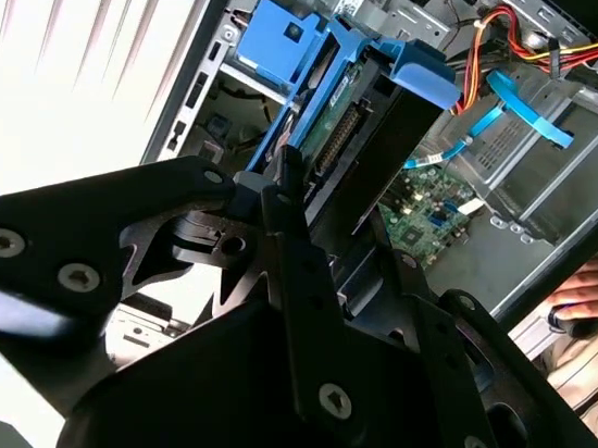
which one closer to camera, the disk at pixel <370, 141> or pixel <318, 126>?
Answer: The disk at pixel <370, 141>
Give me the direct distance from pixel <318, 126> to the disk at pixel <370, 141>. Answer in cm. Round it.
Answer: 3 cm
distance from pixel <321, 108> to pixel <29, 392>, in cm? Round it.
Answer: 12 cm
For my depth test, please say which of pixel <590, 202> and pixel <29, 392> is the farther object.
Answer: Pixel <590, 202>
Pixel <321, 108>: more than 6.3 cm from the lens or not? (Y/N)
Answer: Y
